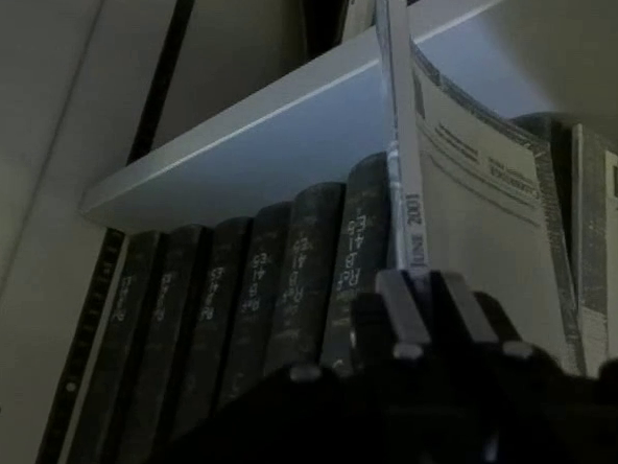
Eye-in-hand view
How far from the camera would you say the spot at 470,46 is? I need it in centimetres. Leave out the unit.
31.0
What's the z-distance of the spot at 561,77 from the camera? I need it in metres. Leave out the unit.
0.319
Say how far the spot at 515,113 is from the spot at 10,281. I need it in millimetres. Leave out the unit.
401
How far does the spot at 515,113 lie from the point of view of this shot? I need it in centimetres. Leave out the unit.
35.0
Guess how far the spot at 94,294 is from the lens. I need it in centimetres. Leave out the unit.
58.4
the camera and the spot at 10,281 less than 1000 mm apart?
Yes.
